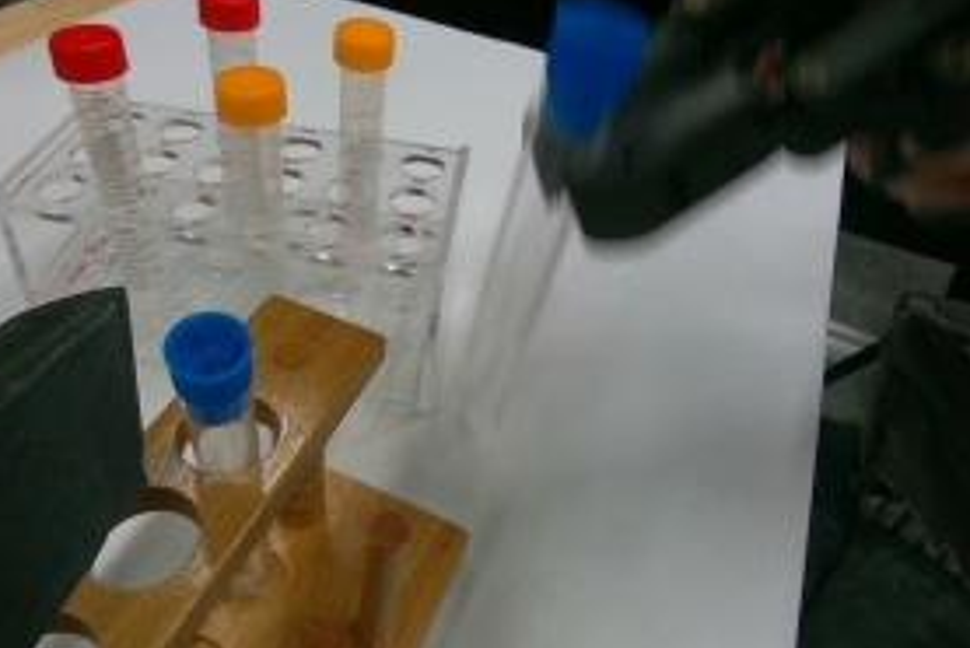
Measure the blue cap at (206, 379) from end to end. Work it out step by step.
Physical size ≈ 2.1 cm
Opposite edges: (206, 313), (206, 422)
Size in pixels = 422 - 313 = 109 px
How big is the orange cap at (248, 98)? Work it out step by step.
Physical size ≈ 2.0 cm
Opposite edges: (215, 98), (285, 98)
Size in pixels = 285 - 215 = 70 px
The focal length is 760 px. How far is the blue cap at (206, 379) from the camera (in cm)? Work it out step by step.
Depth = focal length * physical size / size in pixels = 760 * 2.1 / 109 = 14.6 cm
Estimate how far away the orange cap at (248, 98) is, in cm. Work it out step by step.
Depth = focal length * physical size / size in pixels = 760 * 2.0 / 70 = 21.7 cm
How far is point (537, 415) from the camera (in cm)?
29.5
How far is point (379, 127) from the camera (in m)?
0.278
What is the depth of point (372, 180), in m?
0.282
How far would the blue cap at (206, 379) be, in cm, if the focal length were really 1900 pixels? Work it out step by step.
Depth = focal length * physical size / size in pixels = 1900 * 2.1 / 109 = 36.6 cm
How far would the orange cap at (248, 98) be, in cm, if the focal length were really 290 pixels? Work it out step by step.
Depth = focal length * physical size / size in pixels = 290 * 2.0 / 70 = 8.3 cm
